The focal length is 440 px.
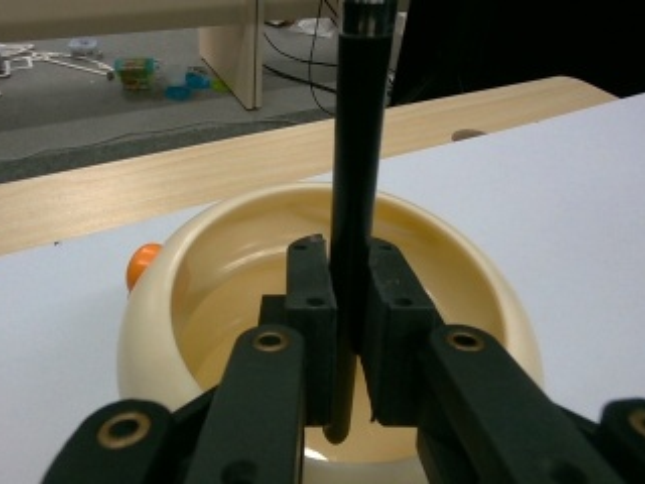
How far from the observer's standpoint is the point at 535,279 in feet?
0.86

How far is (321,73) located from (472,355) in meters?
2.14

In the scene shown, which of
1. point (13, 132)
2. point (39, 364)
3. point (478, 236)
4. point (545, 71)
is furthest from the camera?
point (13, 132)

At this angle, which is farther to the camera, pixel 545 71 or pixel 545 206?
pixel 545 71

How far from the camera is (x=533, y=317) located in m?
0.24

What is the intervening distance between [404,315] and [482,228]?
231 mm

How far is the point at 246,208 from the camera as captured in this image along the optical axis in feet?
0.42

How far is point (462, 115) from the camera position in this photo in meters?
0.44

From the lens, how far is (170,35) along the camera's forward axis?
2205 millimetres

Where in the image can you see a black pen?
(355, 160)

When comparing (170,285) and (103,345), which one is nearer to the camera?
(170,285)

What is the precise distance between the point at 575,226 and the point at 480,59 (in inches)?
42.16

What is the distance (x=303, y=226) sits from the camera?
0.14 m

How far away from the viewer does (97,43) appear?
204.0cm

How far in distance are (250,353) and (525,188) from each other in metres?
0.31

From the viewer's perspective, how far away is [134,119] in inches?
63.03

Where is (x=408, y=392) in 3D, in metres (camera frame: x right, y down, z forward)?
(0.016, 0.029, 0.084)

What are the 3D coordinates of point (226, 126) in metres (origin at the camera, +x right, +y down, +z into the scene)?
(-0.364, -0.440, 1.648)
